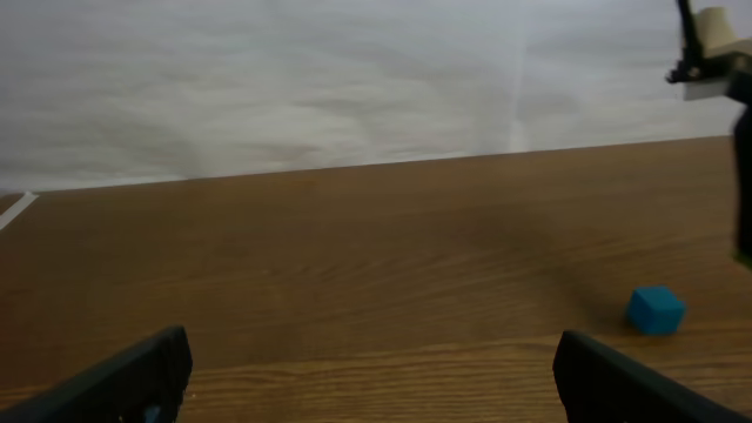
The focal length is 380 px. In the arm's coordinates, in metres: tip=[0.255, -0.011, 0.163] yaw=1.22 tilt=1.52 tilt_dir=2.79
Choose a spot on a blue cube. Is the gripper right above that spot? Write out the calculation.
Blue cube: at (655, 308)
Going straight down, the gripper lands: below the picture
Gap right in the picture: about 0.205 m
Gap up in the picture: about 0.167 m
Picture right, in the arm's axes = (cos(yaw), sin(yaw)) = (cos(1.22), sin(1.22)) = (0.344, 0.939)
Picture up, in the arm's axes = (-sin(yaw), cos(yaw)) = (-0.939, 0.344)
Move = gap right * picture right + gap up * picture up = 0.205 * (0.344, 0.939) + 0.167 * (-0.939, 0.344) = (-0.086, 0.250) m
New position = tip + move = (0.255, -0.011) + (-0.086, 0.250) = (0.169, 0.239) m
Distance to move = sqrt((-0.086)^2 + 0.250^2) = 0.264 m
Lined up (within 0.02 m)? 0.264 >= 0.02, so no
